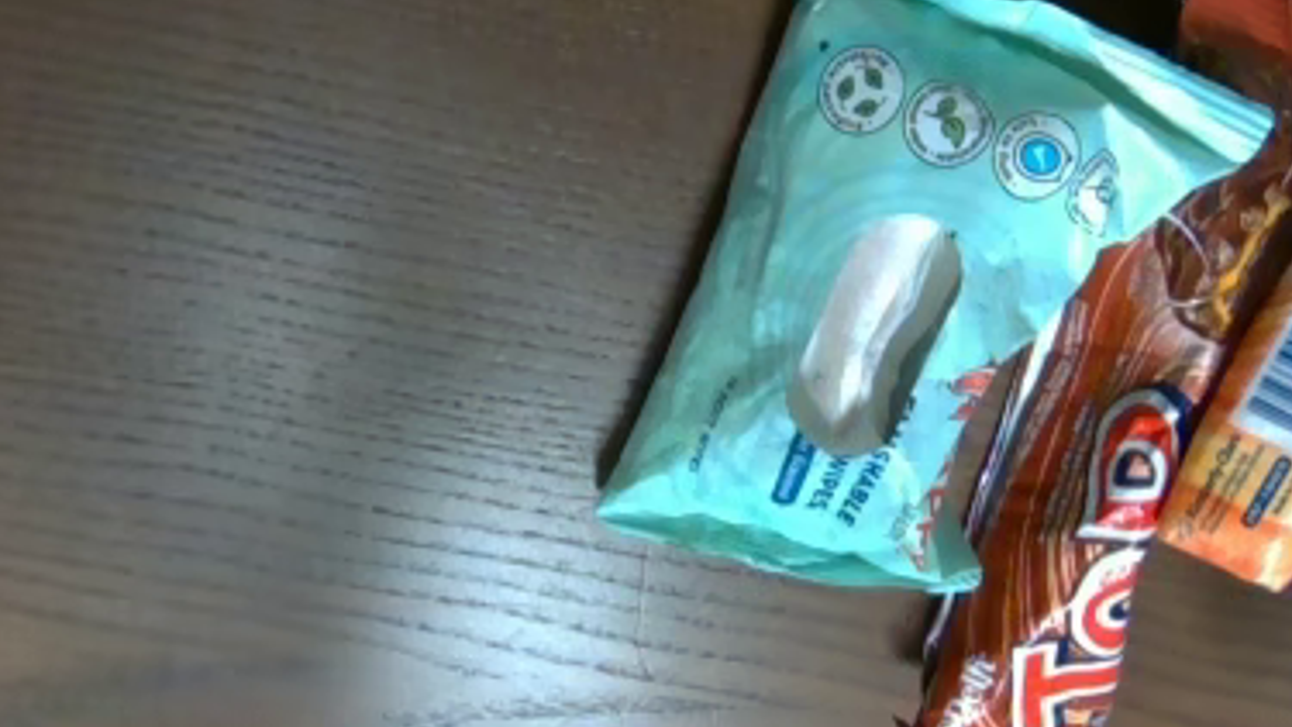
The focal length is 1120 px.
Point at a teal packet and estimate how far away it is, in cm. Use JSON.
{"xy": [973, 139], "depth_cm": 17.9}
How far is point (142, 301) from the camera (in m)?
0.226
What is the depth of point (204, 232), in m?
0.220
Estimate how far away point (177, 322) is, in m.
0.229
